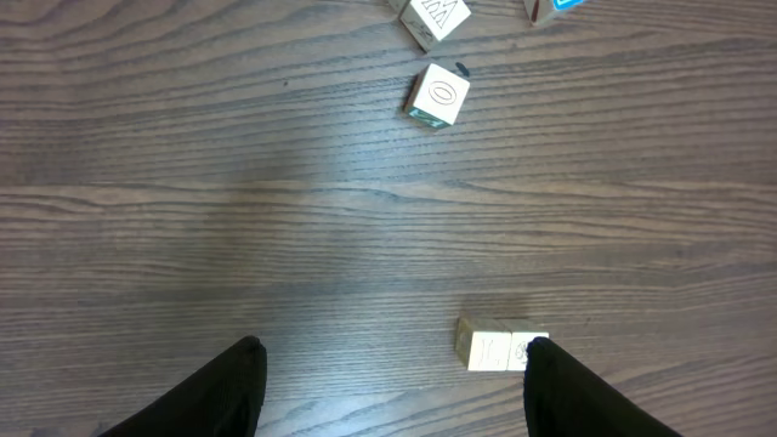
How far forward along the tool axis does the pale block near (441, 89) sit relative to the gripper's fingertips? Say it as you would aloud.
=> Twenty centimetres
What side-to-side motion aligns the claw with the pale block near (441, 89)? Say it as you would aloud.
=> Right: three centimetres
